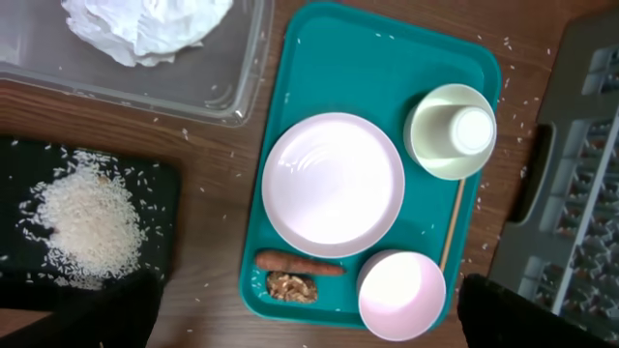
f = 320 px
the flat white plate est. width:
186 mm.
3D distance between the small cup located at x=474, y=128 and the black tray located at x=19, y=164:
518 mm.
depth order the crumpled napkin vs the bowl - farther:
The bowl.
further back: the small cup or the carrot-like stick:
The carrot-like stick.
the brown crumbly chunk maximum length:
64 mm.
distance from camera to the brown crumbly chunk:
411 mm.
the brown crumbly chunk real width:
32 mm.
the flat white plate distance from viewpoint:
419 mm.
